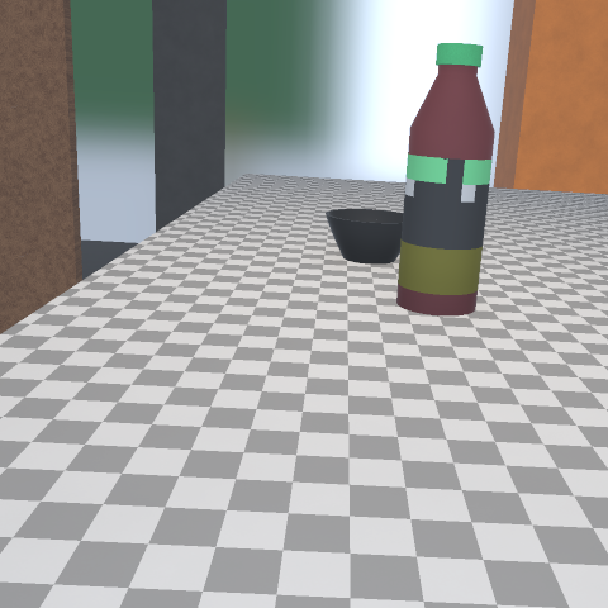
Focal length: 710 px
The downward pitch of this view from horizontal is 16 degrees.
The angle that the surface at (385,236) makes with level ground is 66 degrees.
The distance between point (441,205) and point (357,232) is 6.2 inches.
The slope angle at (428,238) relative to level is 90 degrees.
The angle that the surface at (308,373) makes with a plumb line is 90 degrees.
